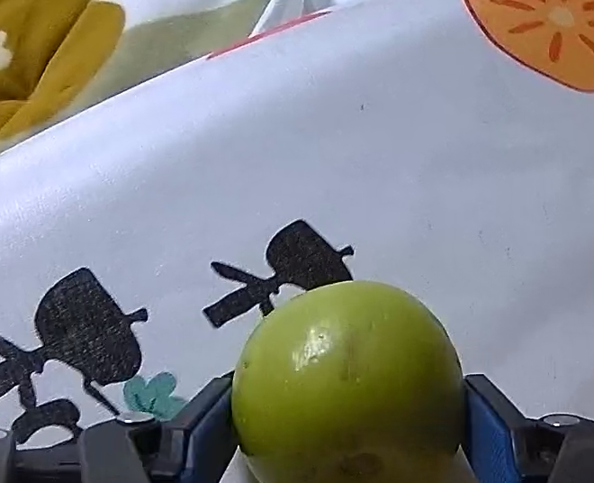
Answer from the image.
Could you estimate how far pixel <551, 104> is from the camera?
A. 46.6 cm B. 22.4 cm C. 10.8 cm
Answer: B.
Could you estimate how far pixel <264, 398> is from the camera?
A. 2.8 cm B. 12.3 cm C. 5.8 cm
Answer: B.
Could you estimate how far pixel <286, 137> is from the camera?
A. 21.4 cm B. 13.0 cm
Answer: A.
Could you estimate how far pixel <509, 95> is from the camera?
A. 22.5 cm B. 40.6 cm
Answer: A.
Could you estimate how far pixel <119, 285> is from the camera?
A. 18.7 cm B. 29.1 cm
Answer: A.
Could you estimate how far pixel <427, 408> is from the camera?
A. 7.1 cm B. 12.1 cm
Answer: B.
